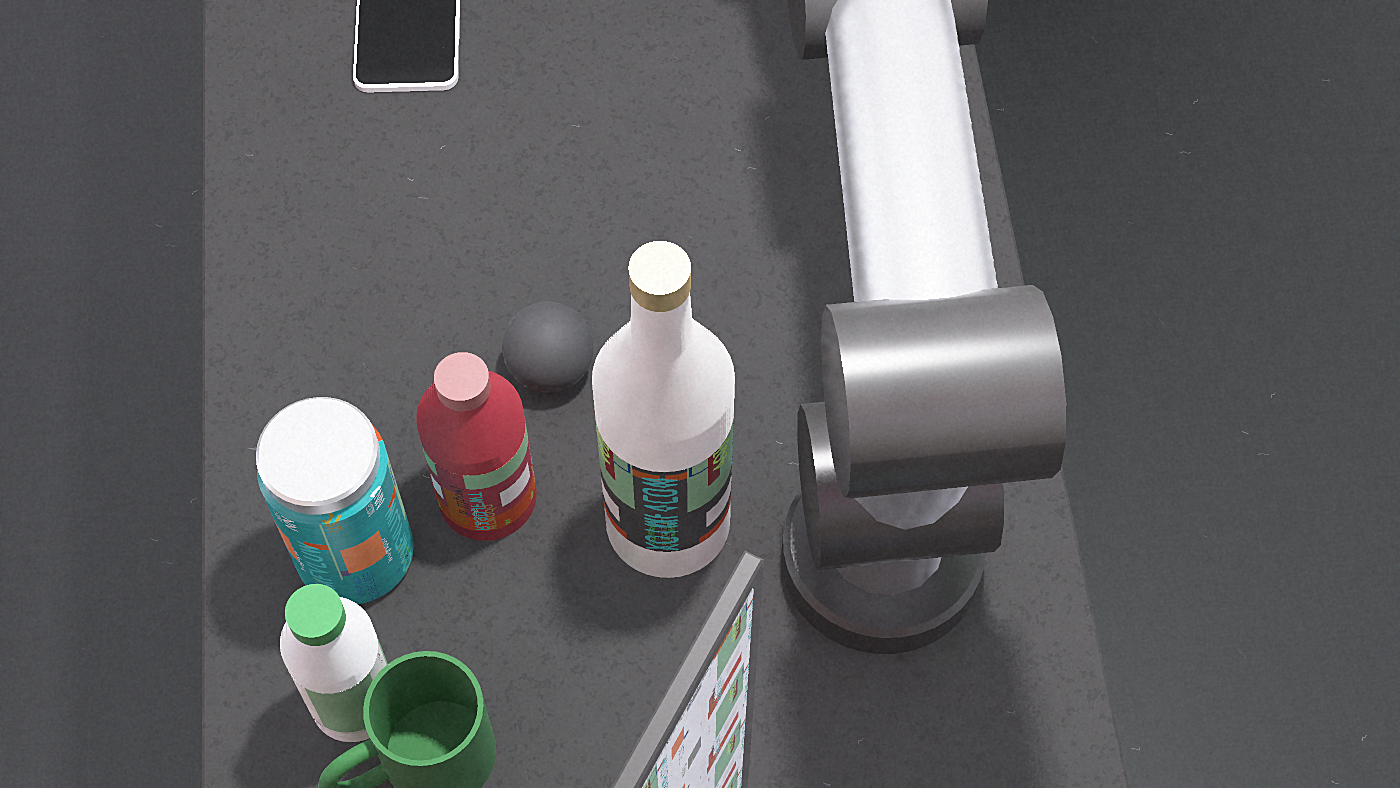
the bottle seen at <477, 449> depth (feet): 3.8
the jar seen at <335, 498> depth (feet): 3.7
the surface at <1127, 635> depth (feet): 6.3
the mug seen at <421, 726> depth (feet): 3.9
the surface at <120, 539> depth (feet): 6.5
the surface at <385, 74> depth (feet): 4.6
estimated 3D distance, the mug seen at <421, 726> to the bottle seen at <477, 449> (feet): 0.6
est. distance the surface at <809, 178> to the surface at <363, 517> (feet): 1.3
